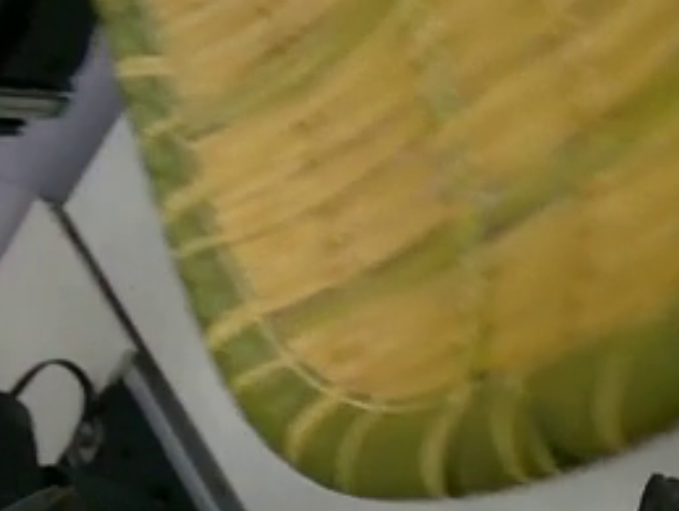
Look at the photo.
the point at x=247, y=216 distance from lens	0.18 m.
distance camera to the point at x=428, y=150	0.15 m.
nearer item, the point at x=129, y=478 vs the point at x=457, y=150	The point at x=457, y=150.
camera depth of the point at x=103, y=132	0.70 m.
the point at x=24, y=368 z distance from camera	0.67 m.
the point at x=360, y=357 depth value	0.15 m.
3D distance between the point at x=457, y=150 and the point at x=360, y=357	0.03 m.
